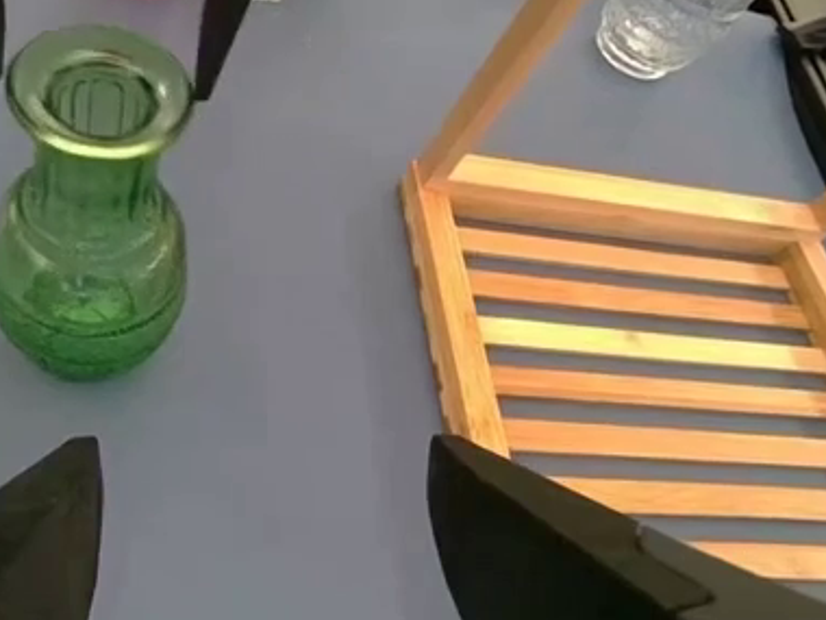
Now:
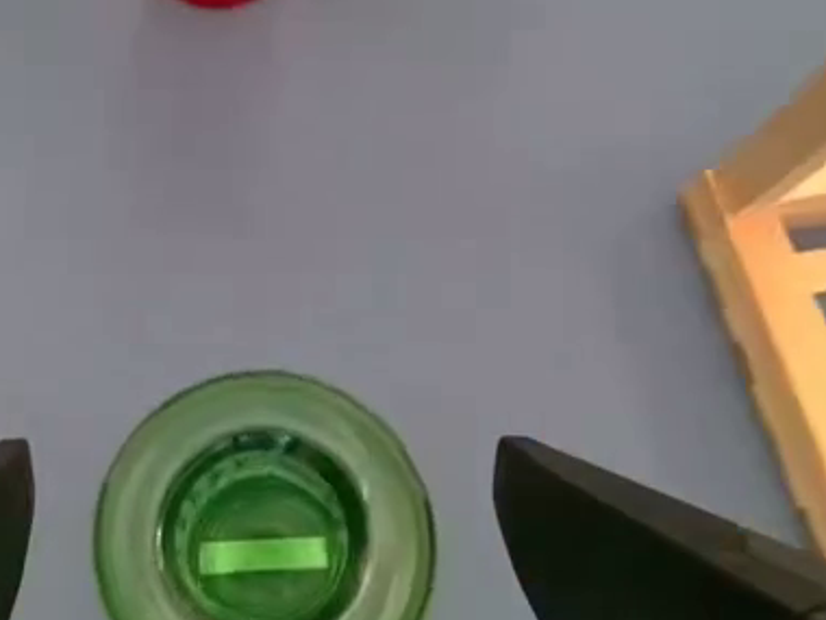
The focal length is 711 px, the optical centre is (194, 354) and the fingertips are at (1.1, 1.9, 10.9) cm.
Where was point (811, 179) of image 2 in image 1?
[464, 171]
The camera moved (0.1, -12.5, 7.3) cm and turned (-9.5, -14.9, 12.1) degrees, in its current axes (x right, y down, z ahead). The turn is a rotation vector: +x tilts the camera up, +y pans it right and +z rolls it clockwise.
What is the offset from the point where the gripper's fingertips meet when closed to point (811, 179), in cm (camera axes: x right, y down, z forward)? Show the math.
In image 1: (464, 171)
Lens distortion: small
Without the rotation = (464, 171) rotated by (9.5, 14.9, -12.1) degrees = (662, -89)
Parallax in y = -89 − 179 = -268 px
Pixels from centre = -89 − 354 = -443 px
Depth = (focal length × move down − pixels from centre × move ahead) / parallax = (711 × (-12.5) − (-443) × 7.3) / (-268) = (-8887.5 − (-3233.9)) / (-268) = -5653.6 / (-268) = 21.1 cm
Right of the camera ≈ 18.6 cm
Down from the camera ≈ -5.3 cm
Offset = (right, down, depth) − fingertips = (18.6, -5.3, 21.1) − (1.1, 1.9, 10.9) = (17.5, -7.2, 10.2) cm
Between the fingers? no
